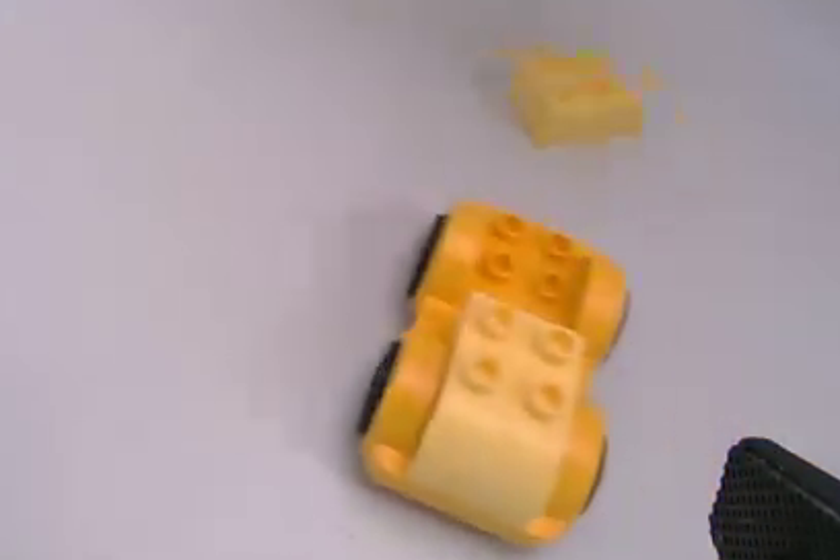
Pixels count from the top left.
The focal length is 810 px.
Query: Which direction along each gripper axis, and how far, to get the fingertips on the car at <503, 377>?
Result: 4.2 centimeters right, 5.3 centimeters down, 8.7 centimeters forward
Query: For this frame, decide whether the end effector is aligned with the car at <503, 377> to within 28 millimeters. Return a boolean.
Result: False
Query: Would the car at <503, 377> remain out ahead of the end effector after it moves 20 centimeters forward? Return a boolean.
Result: False
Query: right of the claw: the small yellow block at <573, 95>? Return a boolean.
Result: True
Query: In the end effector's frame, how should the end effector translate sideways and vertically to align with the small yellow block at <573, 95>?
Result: 8.9 centimeters right, 2.5 centimeters down
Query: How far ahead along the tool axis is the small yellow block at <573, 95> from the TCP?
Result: 21.4 centimeters
